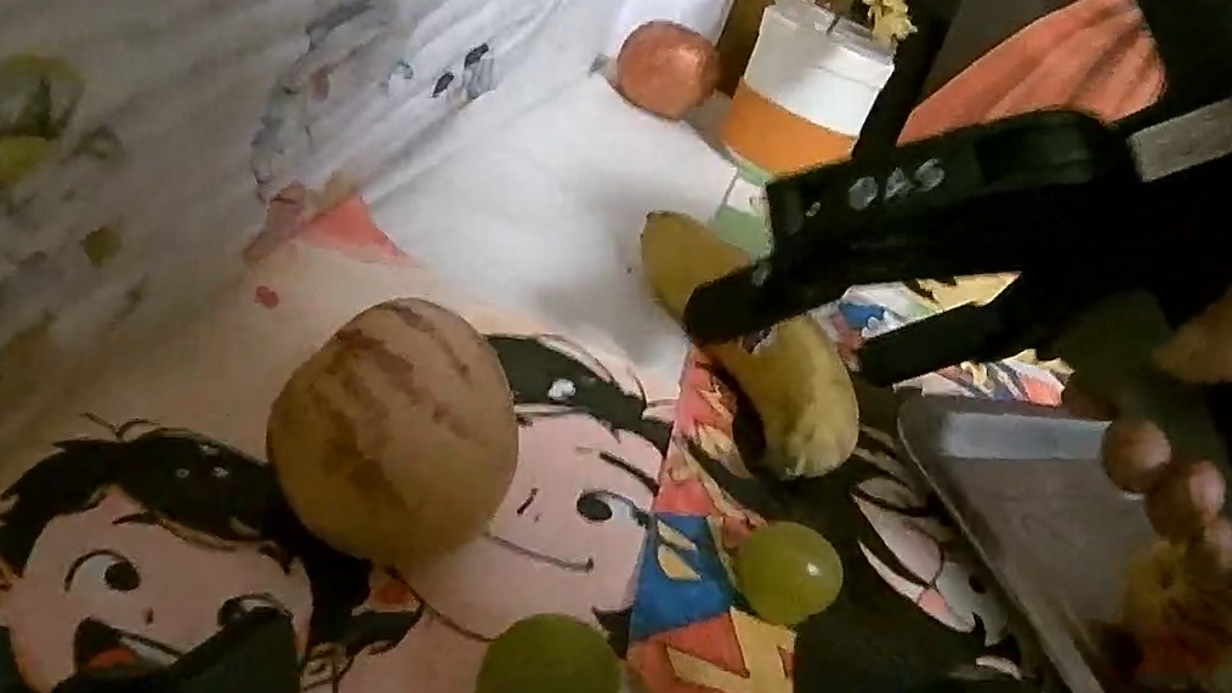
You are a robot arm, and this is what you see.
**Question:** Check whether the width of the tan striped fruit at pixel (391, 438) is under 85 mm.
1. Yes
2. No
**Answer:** 1.

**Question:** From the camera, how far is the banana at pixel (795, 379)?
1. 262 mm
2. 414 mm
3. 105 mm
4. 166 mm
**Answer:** 1.

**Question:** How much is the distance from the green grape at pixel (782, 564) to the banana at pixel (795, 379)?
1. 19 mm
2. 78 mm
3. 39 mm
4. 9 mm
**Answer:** 2.

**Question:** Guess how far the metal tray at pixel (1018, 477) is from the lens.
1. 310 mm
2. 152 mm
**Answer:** 1.

